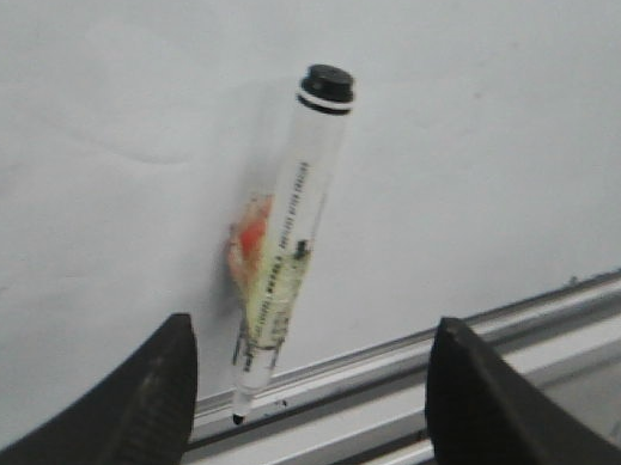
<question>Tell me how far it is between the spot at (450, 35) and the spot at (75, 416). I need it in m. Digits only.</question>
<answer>0.154</answer>
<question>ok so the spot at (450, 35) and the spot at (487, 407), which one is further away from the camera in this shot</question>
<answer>spot at (450, 35)</answer>
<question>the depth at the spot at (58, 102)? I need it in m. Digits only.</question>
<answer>0.147</answer>
